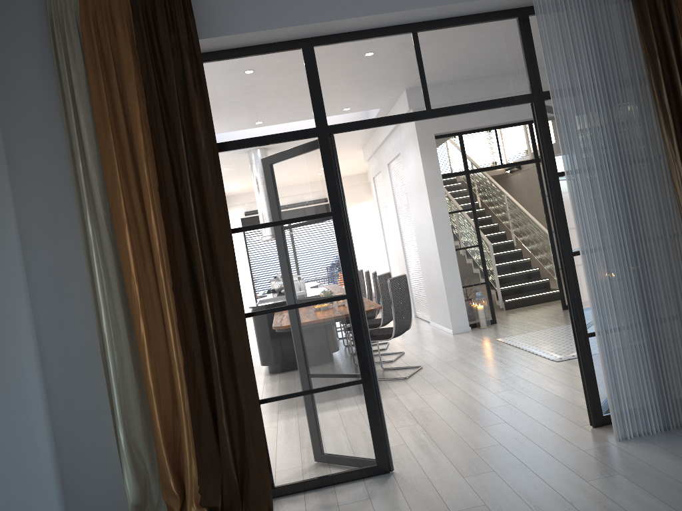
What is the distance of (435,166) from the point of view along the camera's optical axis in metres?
7.96

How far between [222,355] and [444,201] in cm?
531

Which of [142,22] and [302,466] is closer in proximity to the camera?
[142,22]

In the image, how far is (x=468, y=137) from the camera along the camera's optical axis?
8213mm

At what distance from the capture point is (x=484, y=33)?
3.74m

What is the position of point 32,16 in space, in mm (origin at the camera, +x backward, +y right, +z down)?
(-3264, -1703, -1234)

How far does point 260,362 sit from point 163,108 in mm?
1570

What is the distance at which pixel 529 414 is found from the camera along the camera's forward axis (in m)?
4.19

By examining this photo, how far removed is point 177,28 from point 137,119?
1.82ft

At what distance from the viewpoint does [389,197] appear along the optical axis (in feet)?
34.6

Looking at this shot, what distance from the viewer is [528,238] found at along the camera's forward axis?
10134mm

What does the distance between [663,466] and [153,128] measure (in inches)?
127

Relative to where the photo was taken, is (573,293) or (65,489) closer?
(65,489)

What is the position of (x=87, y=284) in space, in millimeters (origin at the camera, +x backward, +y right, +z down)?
(-3244, -1393, 244)

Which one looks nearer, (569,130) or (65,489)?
(65,489)

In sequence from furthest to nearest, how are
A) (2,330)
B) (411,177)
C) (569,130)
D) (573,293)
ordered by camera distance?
(411,177) > (573,293) > (569,130) > (2,330)

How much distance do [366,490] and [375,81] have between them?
244cm

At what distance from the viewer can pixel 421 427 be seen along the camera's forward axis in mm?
4322

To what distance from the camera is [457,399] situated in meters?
4.87

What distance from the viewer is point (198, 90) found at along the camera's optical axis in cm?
323

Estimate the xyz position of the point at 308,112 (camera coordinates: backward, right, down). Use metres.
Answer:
(-3.61, -0.20, -0.78)

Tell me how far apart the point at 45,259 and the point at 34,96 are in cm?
90

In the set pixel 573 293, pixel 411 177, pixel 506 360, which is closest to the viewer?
pixel 573 293
